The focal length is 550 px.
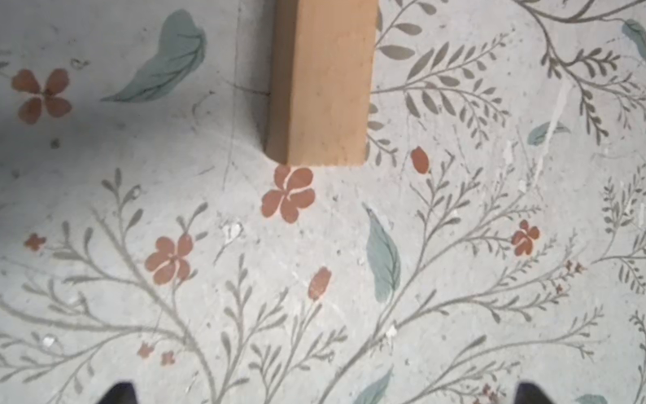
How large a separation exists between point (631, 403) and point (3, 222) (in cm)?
27.8

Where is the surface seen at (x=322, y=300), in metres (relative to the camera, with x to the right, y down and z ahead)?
(0.000, 0.026, 0.172)

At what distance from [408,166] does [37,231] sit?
0.348 feet

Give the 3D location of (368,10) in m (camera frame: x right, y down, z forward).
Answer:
(0.012, -0.048, 0.141)

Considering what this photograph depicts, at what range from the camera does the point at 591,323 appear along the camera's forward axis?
0.809 ft

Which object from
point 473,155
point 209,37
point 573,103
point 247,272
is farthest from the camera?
point 573,103

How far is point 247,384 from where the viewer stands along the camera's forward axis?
0.165 metres

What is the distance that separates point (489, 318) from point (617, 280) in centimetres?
7.9

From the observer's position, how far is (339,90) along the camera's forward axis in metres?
0.141

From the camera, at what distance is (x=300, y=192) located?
0.159 meters

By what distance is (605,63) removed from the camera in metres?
0.216

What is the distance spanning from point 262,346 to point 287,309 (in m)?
0.012

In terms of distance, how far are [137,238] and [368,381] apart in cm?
9.0

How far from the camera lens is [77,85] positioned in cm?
12.3

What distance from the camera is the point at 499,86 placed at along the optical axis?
189mm

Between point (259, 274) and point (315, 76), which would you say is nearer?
point (315, 76)

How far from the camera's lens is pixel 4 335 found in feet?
0.425

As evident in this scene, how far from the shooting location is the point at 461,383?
8.33 inches

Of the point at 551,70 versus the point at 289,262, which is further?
the point at 551,70

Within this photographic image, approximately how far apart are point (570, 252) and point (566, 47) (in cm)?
7.8

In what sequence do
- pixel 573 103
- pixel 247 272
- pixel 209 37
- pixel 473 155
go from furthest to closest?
pixel 573 103 → pixel 473 155 → pixel 247 272 → pixel 209 37

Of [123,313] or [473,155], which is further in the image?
[473,155]

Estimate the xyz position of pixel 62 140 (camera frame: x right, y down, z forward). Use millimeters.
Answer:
(-60, -14, 124)
